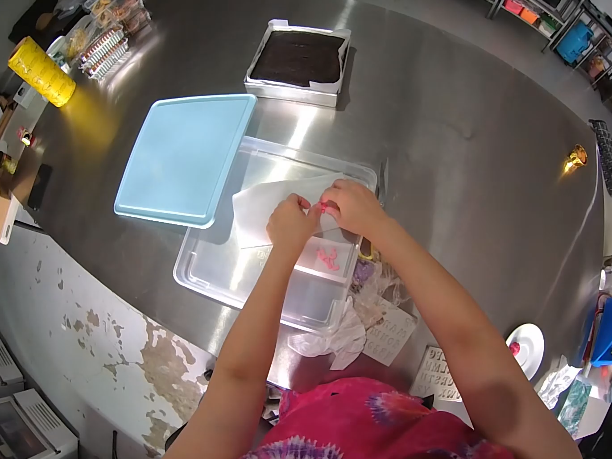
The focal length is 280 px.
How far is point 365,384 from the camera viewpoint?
0.384 meters

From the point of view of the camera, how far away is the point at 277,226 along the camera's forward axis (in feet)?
1.439

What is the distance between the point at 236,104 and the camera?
0.509 metres

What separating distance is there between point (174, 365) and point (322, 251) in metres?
1.236

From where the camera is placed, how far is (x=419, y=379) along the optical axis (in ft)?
1.401

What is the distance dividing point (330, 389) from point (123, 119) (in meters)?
0.962

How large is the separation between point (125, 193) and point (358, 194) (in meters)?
0.489

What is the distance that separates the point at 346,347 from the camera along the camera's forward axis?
43.1cm

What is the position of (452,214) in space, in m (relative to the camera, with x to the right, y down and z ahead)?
(0.950, -0.094, 1.594)

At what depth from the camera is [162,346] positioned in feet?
3.993

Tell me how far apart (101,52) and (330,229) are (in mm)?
883

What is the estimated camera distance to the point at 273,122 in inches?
66.37

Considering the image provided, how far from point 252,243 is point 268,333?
17.3cm

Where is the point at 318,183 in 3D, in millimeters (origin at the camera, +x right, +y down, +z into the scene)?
(24, -88, 514)

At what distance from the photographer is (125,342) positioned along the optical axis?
1.232 m

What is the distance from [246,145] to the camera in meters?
0.519

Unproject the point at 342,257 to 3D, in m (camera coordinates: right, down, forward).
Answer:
(0.065, 0.050, 0.484)

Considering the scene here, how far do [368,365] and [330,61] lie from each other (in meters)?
0.619
